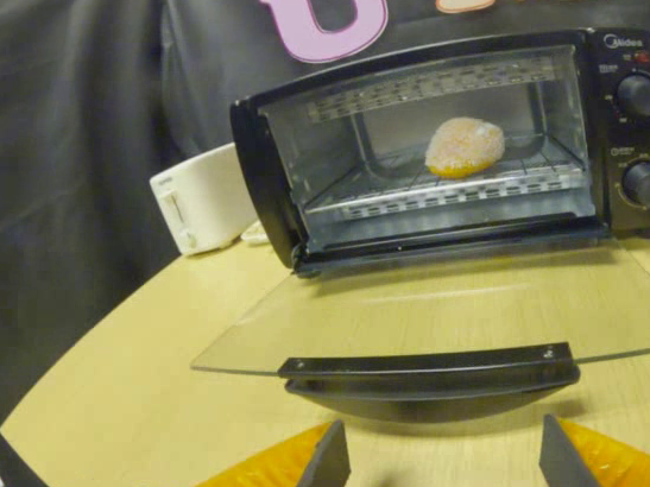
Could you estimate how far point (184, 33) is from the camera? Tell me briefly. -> Along the camera's viewing axis, point (184, 33) is 34.0 in out.
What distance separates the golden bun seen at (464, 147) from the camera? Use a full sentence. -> The picture puts the golden bun seen at (464, 147) at a depth of 12.4 in.
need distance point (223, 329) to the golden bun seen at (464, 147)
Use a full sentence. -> The direct distance between point (223, 329) and the golden bun seen at (464, 147) works out to 11.3 in.
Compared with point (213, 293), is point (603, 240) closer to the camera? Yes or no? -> yes
